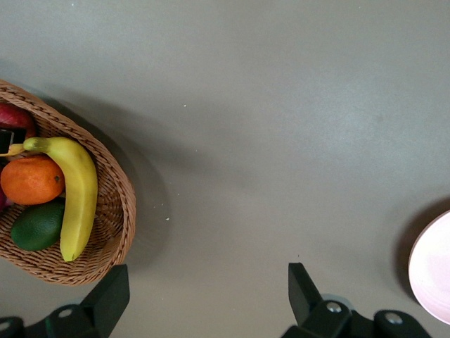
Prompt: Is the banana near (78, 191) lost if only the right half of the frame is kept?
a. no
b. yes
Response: b. yes

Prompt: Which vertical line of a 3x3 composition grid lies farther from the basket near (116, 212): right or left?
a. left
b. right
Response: b. right

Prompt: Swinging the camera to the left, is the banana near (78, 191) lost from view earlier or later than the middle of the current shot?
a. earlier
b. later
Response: b. later

